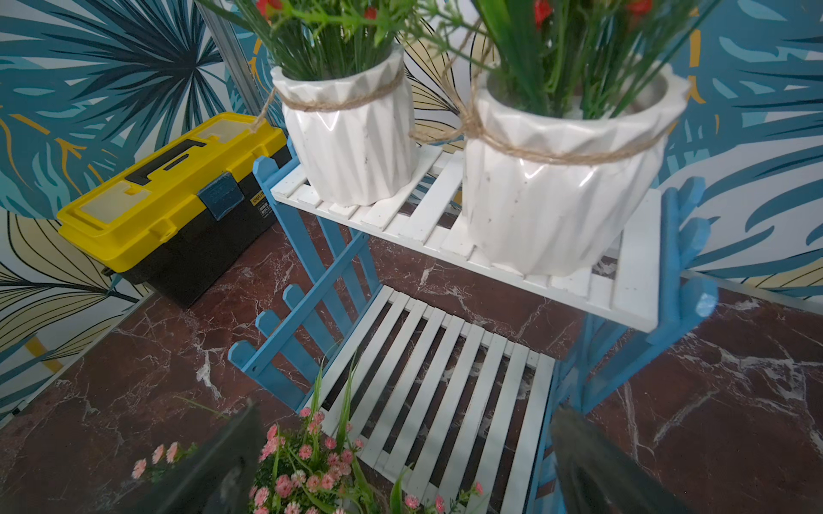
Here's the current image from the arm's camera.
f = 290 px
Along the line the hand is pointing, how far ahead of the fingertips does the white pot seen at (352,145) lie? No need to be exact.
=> 13 centimeters
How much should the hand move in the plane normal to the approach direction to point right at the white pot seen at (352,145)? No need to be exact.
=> left: 3 centimeters and up: 6 centimeters
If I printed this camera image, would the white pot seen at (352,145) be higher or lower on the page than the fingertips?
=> higher
